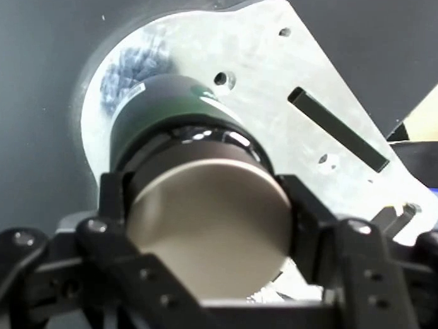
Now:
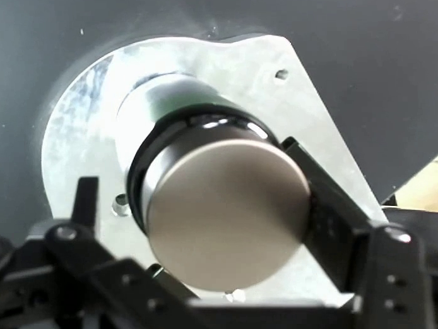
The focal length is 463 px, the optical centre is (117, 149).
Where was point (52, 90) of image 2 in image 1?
[82, 73]
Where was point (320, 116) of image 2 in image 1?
[323, 65]
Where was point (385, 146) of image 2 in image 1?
[386, 84]
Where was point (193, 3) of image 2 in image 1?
out of view
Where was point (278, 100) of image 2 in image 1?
[284, 55]
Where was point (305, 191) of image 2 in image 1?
moved
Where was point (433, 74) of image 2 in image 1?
[423, 13]
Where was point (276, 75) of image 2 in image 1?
[280, 33]
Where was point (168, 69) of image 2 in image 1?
[182, 42]
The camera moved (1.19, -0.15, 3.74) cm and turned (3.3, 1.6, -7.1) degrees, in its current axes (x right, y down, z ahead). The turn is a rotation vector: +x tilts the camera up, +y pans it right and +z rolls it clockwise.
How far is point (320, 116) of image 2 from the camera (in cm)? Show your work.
Match in image 1: (323, 65)
Lens distortion: small
Without the rotation = (323, 65) rotated by (-3.3, -1.6, 7.1) degrees = (313, 118)
Shift in x = 313 - 320 = -7 px, too small to triangulate
Depth by eye ≈ 26.0 cm
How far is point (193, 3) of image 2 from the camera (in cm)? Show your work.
Match in image 1: out of view, so can't triangulate
Depth by eye ≈ 25.9 cm
